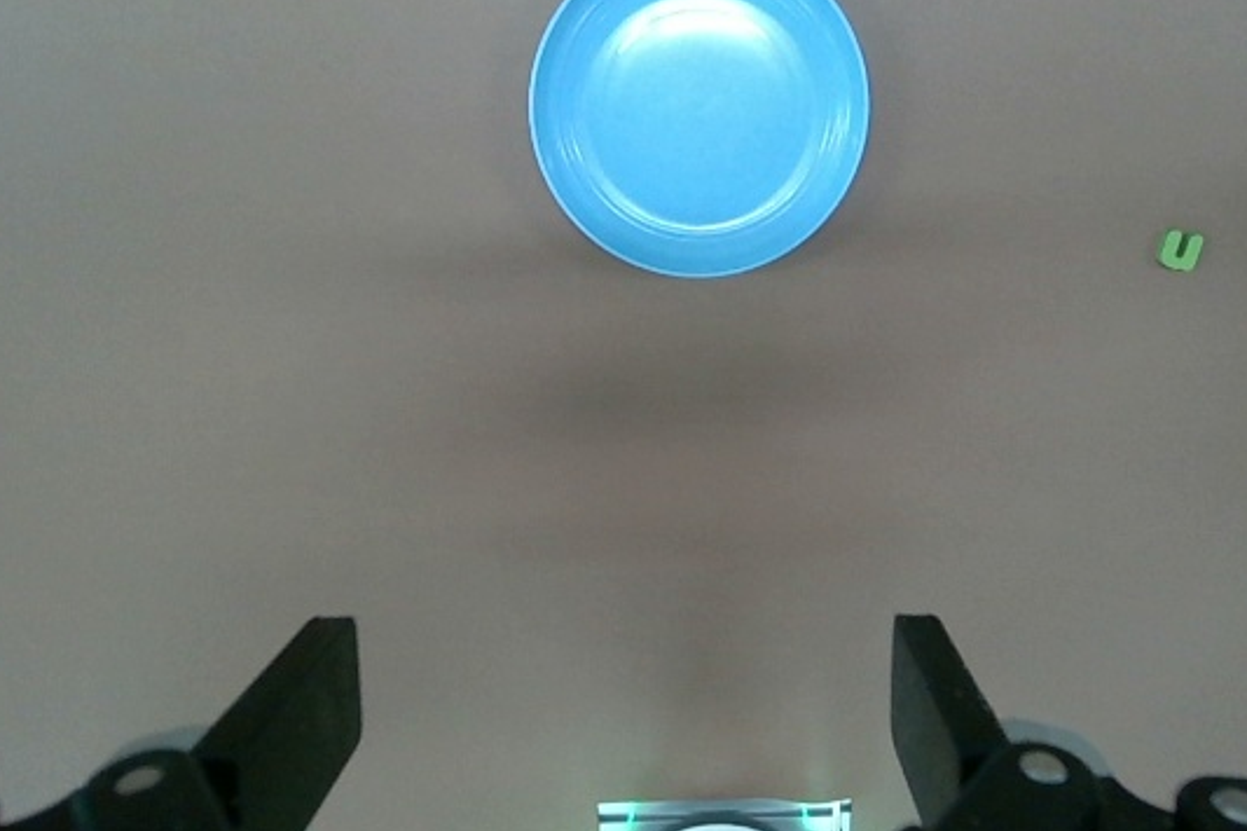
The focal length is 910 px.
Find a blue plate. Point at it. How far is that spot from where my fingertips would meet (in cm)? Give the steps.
Where the fingertips would meet: pixel (628, 636), depth ≈ 16.4 cm
Blue plate: pixel (696, 94), depth ≈ 53.8 cm
Ahead = object depth - fingertip depth = 53.8 - 16.4 = 37.4 cm
Right of the fingertips ≈ 1.6 cm
Down from the fingertips ≈ -18.0 cm
Distance = √(ahead² + right² + down²) = √(37.4² + 1.6² + (-18.0)²) = 41.5 cm
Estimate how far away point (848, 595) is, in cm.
63.4
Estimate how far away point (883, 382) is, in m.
0.592
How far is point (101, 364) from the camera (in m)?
0.589
